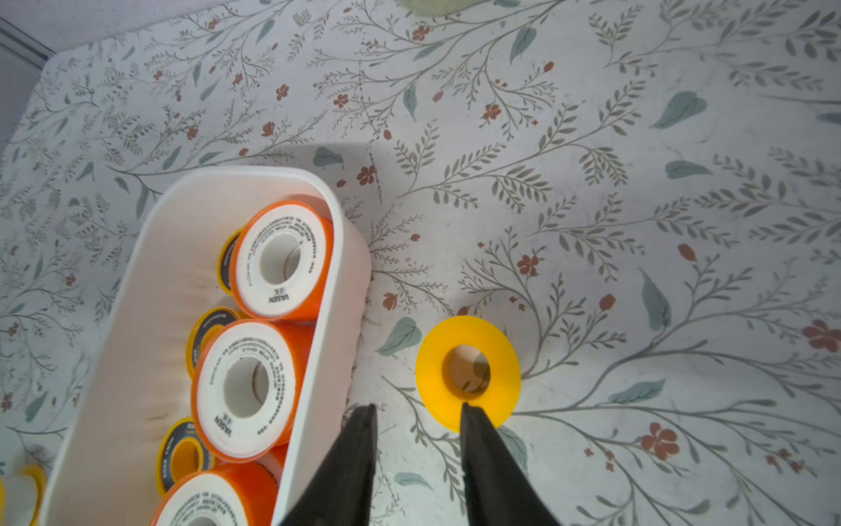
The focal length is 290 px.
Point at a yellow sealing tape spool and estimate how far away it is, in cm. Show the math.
Location: (457, 331)
Endpoints: (416, 379), (519, 366)
Span in pixels = sqrt((519 - 416)**2 + (379 - 366)**2) = 104 px
Actual span ~ 5.8 cm
Distance = focal length * actual span / span in pixels = 290 * 5.8 / 104 = 16.2 cm
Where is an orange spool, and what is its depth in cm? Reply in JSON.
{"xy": [284, 242], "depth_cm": 19.4}
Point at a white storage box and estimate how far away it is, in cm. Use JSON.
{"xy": [103, 490], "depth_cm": 18.8}
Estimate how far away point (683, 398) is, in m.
0.155
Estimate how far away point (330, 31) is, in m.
0.303
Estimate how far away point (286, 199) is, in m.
0.205
